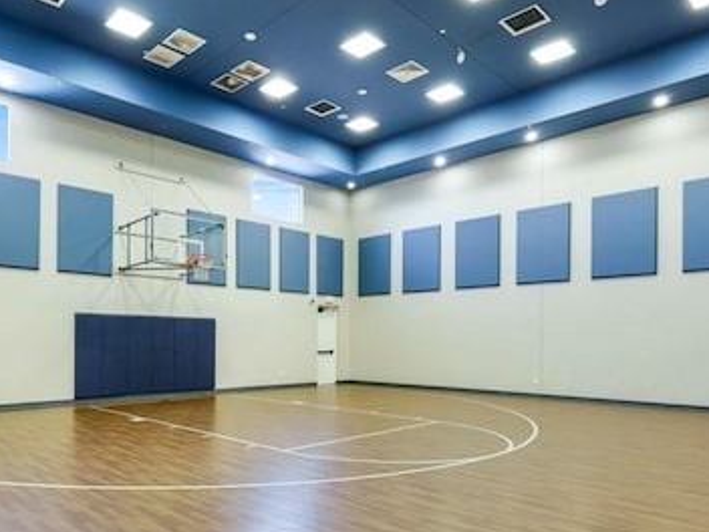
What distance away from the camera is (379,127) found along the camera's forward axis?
1368 centimetres

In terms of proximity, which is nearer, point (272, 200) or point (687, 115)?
point (687, 115)

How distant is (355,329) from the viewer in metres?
15.7

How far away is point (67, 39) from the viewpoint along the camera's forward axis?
9.02 metres

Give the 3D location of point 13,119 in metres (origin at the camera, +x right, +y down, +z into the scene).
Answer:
(-6.15, -2.62, 9.26)

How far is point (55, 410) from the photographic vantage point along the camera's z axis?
885 centimetres

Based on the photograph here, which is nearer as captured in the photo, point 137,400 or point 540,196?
point 137,400

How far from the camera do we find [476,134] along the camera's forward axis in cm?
1270

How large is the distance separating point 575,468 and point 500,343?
738 centimetres

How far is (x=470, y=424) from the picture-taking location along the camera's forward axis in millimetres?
8385

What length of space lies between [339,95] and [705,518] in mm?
9701

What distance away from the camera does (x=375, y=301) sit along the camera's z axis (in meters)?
15.3

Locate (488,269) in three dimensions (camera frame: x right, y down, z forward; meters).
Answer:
(2.97, 0.15, 13.28)

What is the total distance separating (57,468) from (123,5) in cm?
683

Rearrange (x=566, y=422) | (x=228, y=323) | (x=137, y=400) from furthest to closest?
(x=228, y=323)
(x=137, y=400)
(x=566, y=422)

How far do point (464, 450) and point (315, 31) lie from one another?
6.90m

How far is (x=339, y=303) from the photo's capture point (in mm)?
15572

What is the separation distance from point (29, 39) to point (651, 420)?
1169 centimetres

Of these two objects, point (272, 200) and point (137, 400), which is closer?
point (137, 400)

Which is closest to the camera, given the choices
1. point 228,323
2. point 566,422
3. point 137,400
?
point 566,422

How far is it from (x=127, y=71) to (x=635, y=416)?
1075 cm

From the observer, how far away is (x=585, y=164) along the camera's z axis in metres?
12.3

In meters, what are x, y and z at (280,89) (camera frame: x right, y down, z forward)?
(-1.58, -3.50, 11.34)
